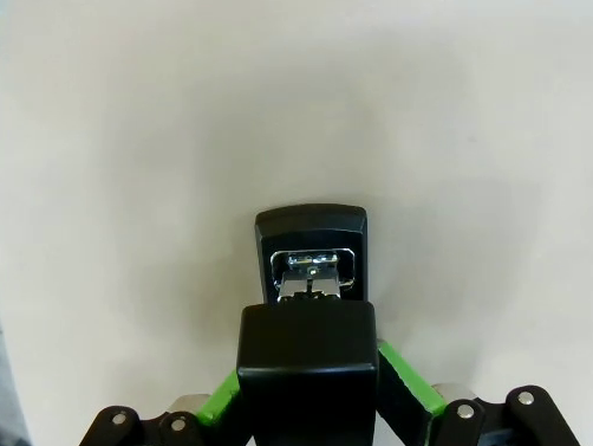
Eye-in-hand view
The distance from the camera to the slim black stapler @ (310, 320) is 0.106 m.
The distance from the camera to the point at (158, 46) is 0.114 m.
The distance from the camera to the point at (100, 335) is 0.147 m.
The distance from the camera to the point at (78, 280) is 0.140 m.
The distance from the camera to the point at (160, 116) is 0.121 m.
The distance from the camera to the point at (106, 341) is 0.148 m.
